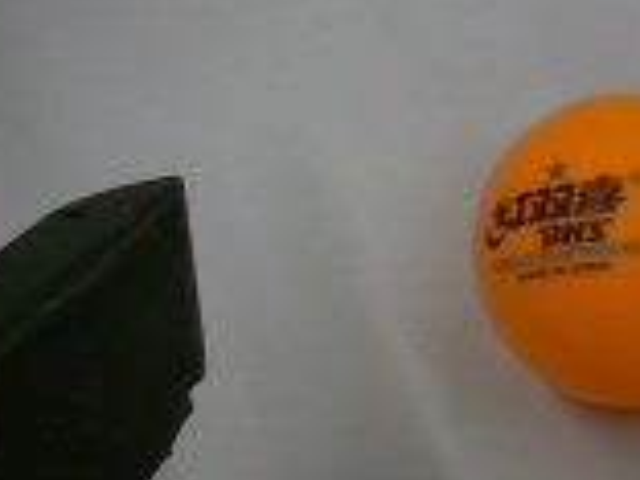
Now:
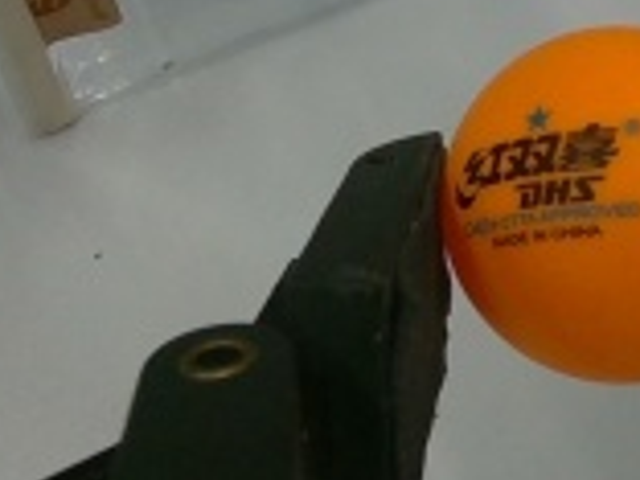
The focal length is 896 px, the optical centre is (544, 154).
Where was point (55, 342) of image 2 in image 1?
[282, 8]
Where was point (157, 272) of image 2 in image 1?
out of view
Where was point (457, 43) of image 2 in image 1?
out of view
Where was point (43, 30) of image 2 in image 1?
out of view
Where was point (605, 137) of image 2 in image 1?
moved
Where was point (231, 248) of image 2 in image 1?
out of view
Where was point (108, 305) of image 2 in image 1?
out of view
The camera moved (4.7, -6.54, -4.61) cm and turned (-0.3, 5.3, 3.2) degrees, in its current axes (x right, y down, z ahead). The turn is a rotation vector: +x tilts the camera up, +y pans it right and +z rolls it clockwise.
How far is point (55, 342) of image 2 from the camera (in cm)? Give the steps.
In image 1: (282, 8)
Lens distortion: small
With the camera's turn undone = (282, 8) rotated by (0.3, -5.3, -3.2) degrees = (181, 16)
Shift in y = 16 - 342 = -326 px
Pixels from centre = 16 - 154 = -138 px
Depth = (focal length × move down - pixels from centre × move ahead) / shift = (896 × (-6.54) - (-138) × (-4.61)) / (-326) = (-5859.84 - 636.18) / (-326) = -6496.02 / (-326) = 19.9 cm
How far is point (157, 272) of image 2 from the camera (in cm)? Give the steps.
In image 1: out of view, so can't triangulate
Estimated depth ≈ 20.7 cm
